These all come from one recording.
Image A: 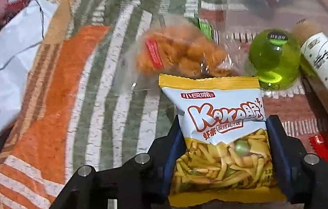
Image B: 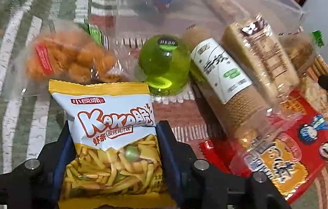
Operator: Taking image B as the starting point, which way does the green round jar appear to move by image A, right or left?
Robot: right
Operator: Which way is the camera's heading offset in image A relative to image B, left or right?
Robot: left
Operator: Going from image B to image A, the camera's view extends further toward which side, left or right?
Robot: left
